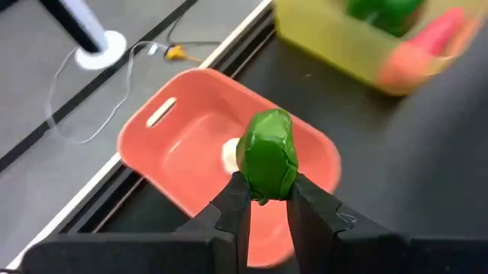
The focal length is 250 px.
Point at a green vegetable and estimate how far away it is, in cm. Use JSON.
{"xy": [264, 152], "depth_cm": 8.6}
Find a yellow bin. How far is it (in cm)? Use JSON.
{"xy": [354, 46], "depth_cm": 23.5}
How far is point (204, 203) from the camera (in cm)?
21.9
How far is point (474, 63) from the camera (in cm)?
26.2
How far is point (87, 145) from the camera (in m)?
1.212
